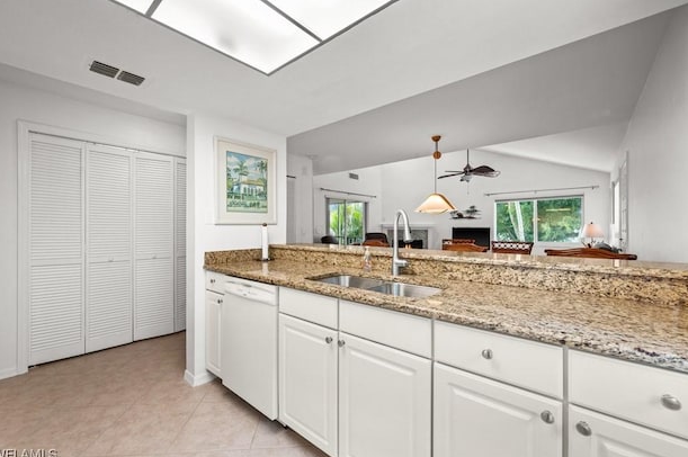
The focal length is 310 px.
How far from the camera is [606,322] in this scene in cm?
96

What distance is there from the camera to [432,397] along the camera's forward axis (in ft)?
3.69

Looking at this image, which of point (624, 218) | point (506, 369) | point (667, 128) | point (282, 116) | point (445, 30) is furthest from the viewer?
point (624, 218)

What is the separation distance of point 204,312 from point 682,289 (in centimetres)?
266

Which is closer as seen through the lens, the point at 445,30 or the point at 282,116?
the point at 445,30

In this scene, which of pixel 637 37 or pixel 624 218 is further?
pixel 624 218

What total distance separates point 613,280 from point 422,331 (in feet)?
2.76

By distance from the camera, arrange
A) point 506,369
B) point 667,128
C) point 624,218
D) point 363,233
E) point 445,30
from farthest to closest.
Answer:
point 363,233 → point 624,218 → point 667,128 → point 445,30 → point 506,369

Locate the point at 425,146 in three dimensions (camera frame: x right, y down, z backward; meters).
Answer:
(1.23, -1.24, -4.68)

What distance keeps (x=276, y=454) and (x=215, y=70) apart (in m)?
2.17

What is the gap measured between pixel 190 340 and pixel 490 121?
3637mm

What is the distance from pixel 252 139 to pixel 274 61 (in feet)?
3.85

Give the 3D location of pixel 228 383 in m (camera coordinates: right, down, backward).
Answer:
(-0.79, 1.06, -2.09)

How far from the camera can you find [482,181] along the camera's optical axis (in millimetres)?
7866

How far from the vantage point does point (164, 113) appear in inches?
118

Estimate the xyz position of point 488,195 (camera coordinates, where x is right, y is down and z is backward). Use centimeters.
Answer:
(363, -84, -779)

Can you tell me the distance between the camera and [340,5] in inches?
49.4

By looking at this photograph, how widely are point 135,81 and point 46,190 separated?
4.92ft

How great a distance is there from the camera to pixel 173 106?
2.29 metres

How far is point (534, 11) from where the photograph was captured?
4.37ft

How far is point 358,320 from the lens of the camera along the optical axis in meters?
1.36

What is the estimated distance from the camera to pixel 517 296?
132cm

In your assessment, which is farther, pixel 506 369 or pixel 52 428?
pixel 52 428
